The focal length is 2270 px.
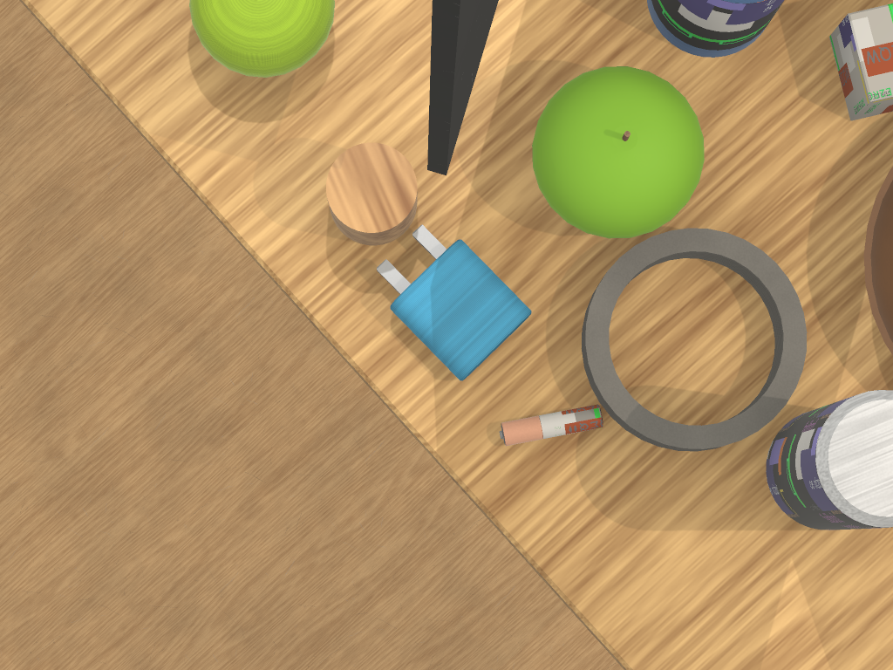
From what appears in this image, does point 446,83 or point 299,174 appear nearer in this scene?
point 446,83

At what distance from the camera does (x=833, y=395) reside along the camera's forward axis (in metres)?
1.009

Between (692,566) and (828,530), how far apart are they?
0.062 m

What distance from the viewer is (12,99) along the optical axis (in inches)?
73.90

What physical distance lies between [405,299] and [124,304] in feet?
2.980

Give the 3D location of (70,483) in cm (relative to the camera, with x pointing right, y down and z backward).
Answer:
(-30.6, 12.1, -184.8)

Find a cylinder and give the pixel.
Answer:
(371,194)

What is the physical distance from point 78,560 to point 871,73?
103.4 cm

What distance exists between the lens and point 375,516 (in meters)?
1.849

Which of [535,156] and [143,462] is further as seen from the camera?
[143,462]

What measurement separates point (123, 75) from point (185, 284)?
85.2 centimetres

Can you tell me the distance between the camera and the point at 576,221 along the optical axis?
3.194 feet

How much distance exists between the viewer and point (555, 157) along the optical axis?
0.960 m

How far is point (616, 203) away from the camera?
956mm

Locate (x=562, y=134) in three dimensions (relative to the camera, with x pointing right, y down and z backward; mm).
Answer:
(49, -84, -958)

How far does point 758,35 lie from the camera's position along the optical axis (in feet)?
3.317

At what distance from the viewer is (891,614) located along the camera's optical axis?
3.283ft

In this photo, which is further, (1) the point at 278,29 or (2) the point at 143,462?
(2) the point at 143,462
